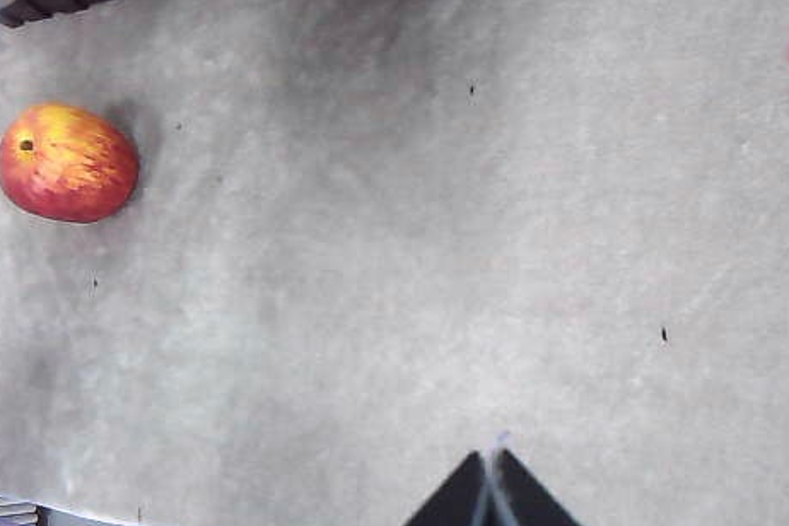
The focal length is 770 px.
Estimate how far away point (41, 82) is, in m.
0.571
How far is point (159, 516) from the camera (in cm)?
47.9
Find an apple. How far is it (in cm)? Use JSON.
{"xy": [69, 166], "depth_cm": 46.5}
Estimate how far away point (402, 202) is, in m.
0.419
